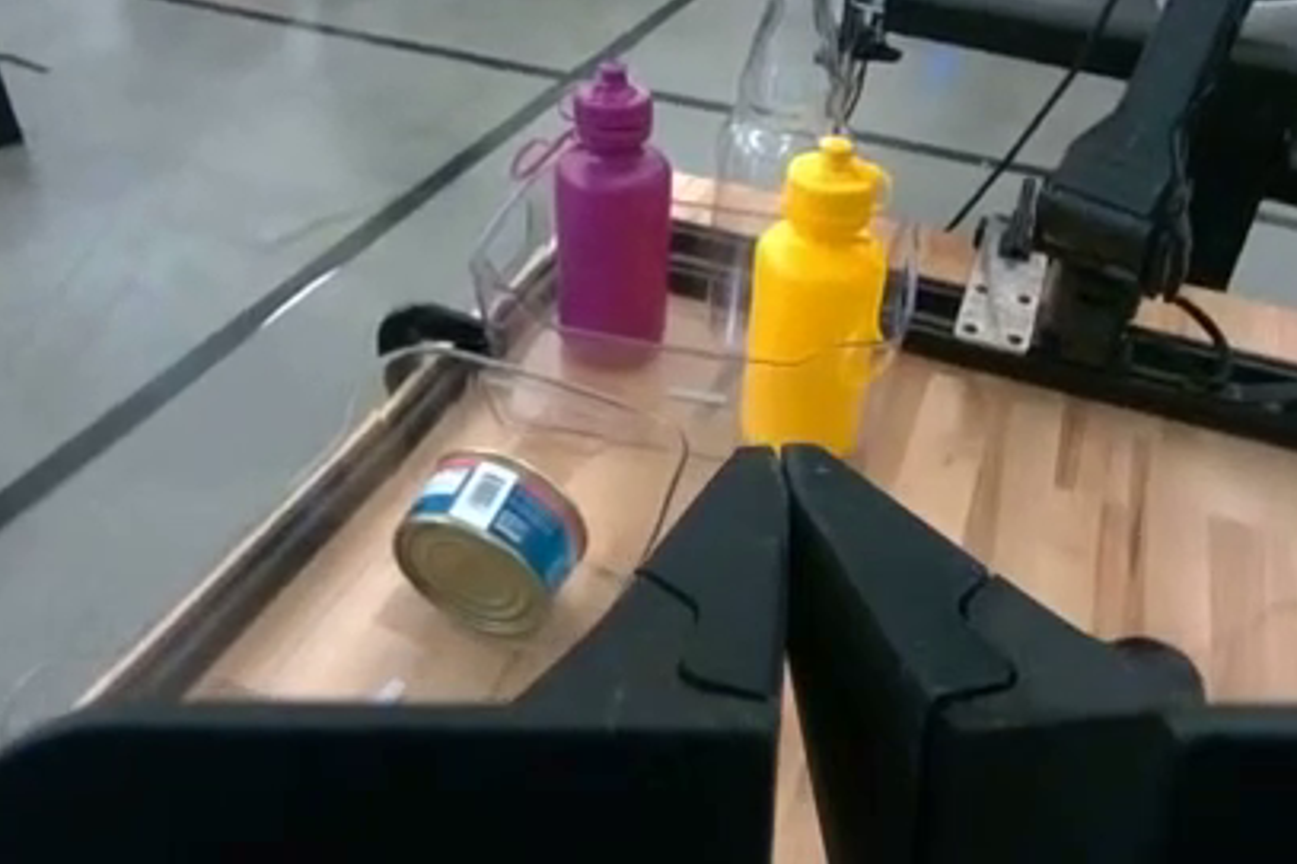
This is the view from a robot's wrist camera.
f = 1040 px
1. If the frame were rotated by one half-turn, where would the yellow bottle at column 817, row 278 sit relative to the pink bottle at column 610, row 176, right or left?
left
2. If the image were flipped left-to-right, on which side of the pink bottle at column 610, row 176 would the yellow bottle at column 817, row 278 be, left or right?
left
